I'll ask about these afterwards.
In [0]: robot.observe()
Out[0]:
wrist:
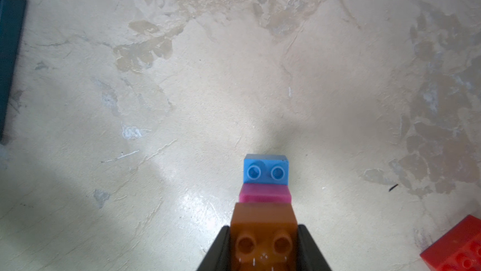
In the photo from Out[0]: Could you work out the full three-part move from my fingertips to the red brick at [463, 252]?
Right: 18.5 cm, down: 8.5 cm, forward: 4.9 cm
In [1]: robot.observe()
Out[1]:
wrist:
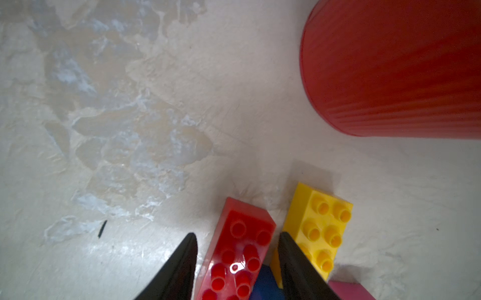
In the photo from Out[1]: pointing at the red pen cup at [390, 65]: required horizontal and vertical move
Right: 5.9 cm, up: 8.6 cm
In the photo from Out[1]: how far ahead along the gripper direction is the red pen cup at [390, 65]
Around 1.0 cm
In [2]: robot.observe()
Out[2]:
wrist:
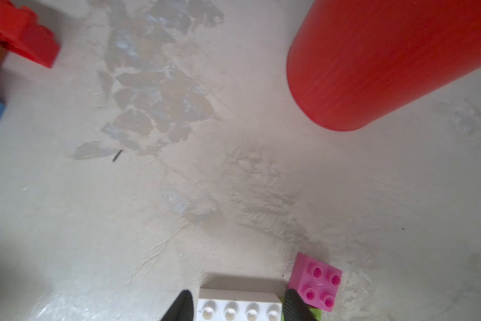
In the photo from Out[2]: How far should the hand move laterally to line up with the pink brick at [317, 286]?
Right: 6.2 cm
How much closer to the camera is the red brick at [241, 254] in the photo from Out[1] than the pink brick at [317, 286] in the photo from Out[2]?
6.4 cm
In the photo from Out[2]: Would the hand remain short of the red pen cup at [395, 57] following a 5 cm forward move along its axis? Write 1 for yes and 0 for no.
1
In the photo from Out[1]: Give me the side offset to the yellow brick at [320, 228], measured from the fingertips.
Right: 5.3 cm
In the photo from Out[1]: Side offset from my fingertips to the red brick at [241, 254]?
Right: 0.2 cm
